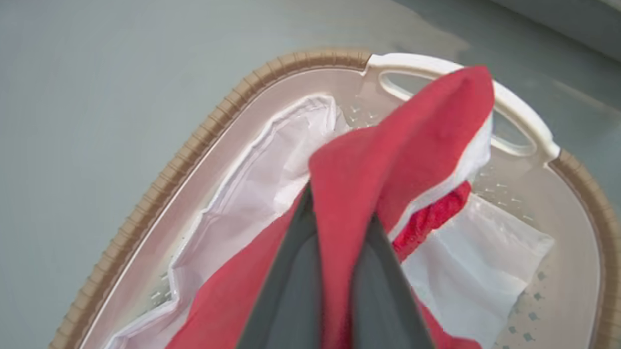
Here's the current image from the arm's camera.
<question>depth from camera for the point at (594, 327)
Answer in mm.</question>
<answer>155 mm</answer>
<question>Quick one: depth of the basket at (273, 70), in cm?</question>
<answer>18.2 cm</answer>
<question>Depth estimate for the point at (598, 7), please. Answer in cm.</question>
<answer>23.8 cm</answer>
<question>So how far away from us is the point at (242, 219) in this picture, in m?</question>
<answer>0.236 m</answer>
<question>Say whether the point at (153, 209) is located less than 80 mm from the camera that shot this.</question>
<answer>No</answer>
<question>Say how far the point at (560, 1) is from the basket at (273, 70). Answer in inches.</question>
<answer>10.6 in</answer>
